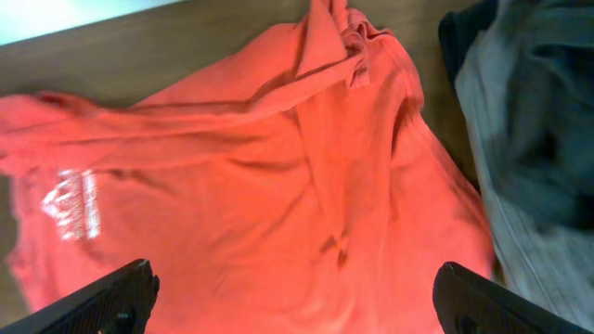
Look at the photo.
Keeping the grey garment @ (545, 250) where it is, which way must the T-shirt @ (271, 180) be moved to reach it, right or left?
Right
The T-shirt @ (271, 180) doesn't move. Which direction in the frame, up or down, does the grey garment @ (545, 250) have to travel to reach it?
Up
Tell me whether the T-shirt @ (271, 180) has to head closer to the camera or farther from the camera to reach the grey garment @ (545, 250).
Closer
